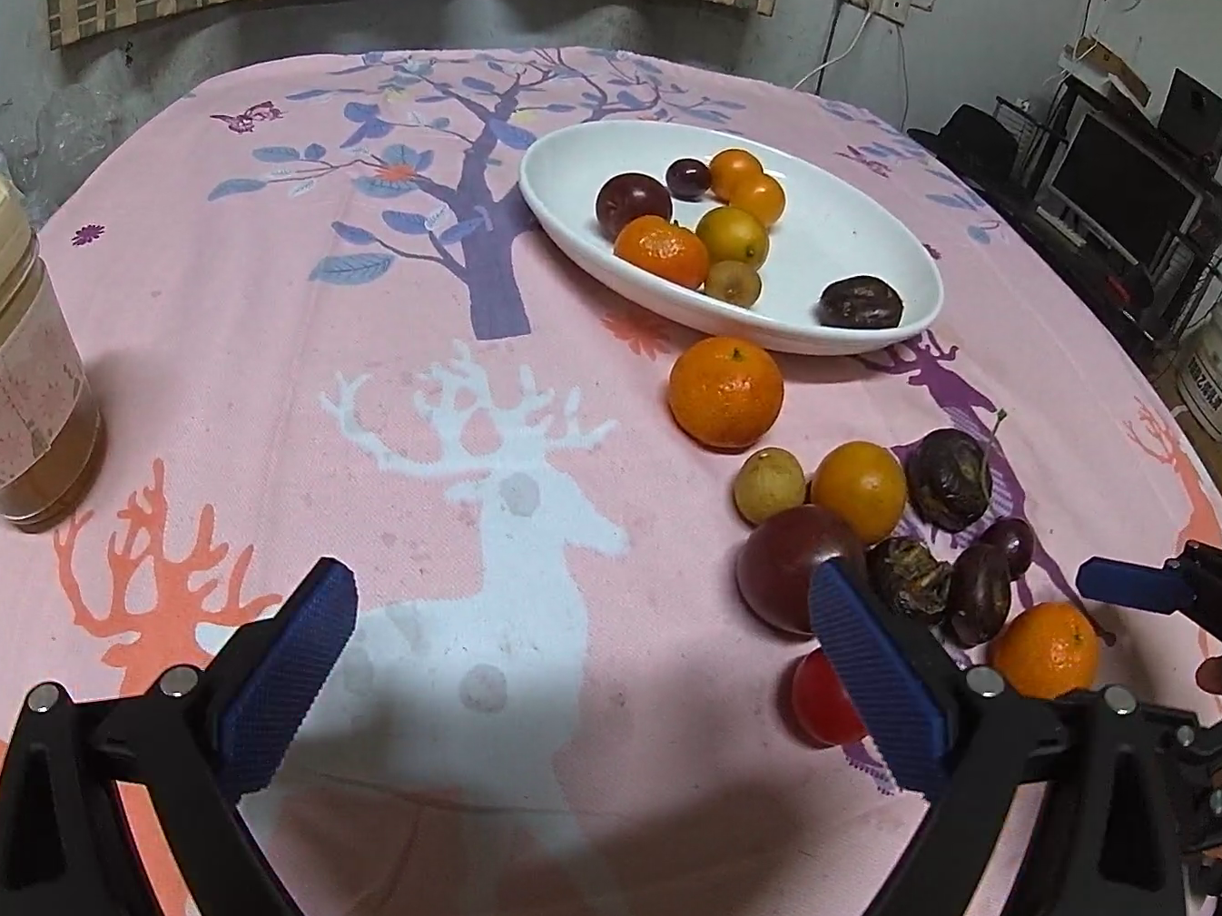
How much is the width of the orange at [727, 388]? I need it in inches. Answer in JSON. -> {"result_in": 1.7}
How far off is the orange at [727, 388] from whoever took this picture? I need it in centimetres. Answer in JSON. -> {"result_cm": 19.4}
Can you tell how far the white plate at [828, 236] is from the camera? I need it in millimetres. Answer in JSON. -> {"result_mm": 347}
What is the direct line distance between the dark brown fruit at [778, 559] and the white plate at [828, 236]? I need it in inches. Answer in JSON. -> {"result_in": 11.1}
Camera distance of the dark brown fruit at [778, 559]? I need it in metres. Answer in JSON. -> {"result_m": 0.147}
